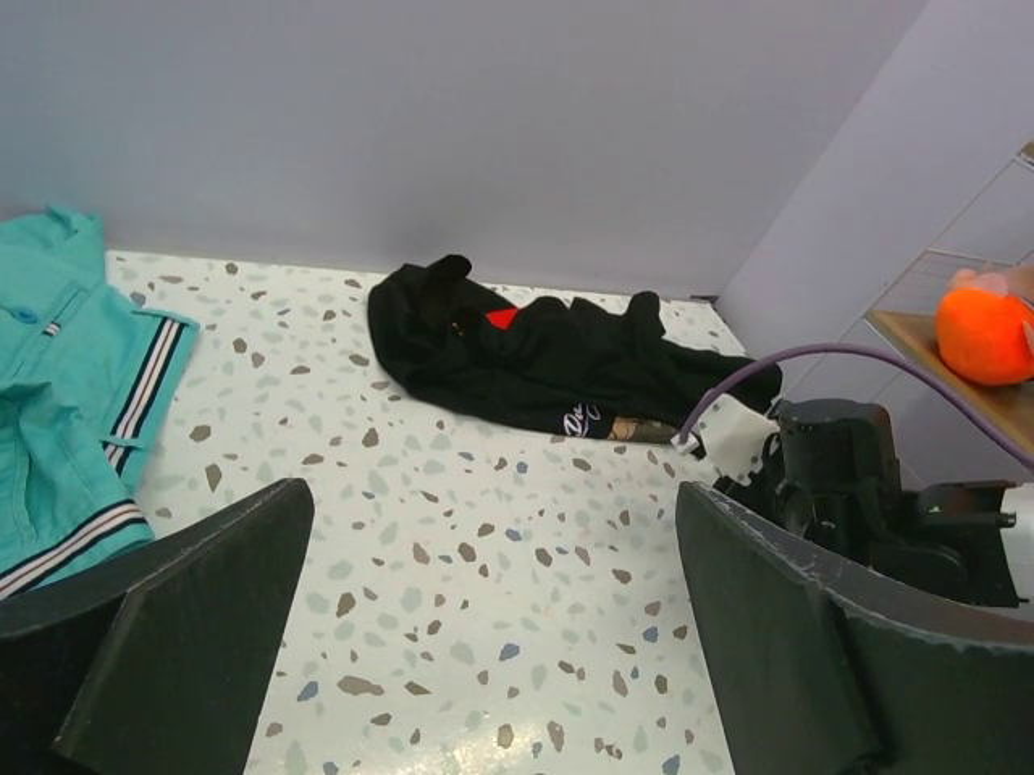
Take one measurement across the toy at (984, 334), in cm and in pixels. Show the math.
Real size ≈ 9.4 cm
Opposite edges: (984, 273), (984, 385)
Apparent size = 385 - 273 = 112 px
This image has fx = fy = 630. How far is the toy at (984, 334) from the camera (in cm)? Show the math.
Depth = focal length × real size / apparent size = 630 × 9.4 / 112 = 52.9 cm
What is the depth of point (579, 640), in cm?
51.1
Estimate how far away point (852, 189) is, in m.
0.88
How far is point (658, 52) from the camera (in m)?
0.70
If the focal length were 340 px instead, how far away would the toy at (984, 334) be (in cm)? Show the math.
Depth = focal length × real size / apparent size = 340 × 9.4 / 112 = 28.5 cm
